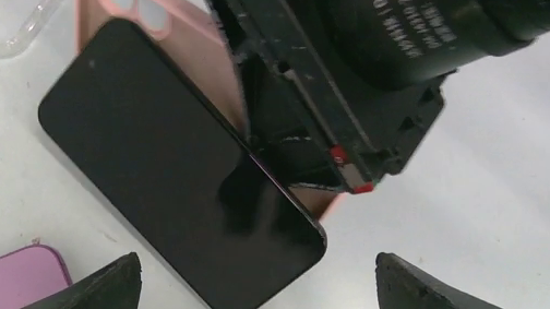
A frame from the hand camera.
Give me a length estimate for the phone at pixel (124, 114). -> 0.144 m.
Tell me the distance from the viewpoint to the pink case at pixel (190, 38). -> 0.178 m.
Let me know the depth of the phone at pixel (124, 114). -> 0.197 m.
Measure how far the phone at pixel (124, 114) and the pink case at pixel (190, 38) are from each other. -> 0.047 m.
